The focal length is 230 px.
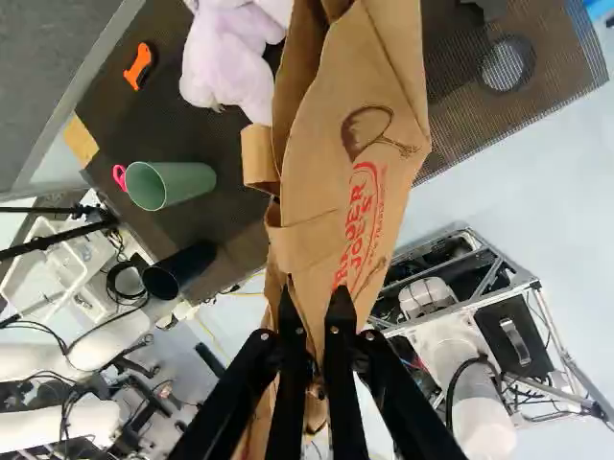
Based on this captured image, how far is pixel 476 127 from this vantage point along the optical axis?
42.3 cm

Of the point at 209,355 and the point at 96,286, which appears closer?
the point at 96,286

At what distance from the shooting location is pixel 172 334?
6.165 ft

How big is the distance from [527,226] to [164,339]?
8.465 feet

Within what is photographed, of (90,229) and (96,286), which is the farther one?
(96,286)

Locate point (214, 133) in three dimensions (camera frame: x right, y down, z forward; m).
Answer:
(-0.233, -0.243, 0.529)

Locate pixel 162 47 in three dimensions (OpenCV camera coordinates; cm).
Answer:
(-33.3, -41.8, 48.8)

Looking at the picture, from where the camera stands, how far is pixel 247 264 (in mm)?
643

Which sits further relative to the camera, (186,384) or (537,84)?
(186,384)

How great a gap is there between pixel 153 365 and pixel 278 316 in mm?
2693

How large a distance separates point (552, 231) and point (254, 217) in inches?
51.05

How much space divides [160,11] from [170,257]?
52.8cm

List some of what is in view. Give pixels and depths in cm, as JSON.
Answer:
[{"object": "plush toy", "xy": [224, 57], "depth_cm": 35.3}]

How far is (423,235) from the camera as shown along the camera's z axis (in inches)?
45.27

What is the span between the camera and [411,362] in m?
0.833

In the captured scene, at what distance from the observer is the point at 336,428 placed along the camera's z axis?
0.083 metres

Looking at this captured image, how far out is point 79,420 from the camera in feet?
1.924

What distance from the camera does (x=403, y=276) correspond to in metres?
1.084
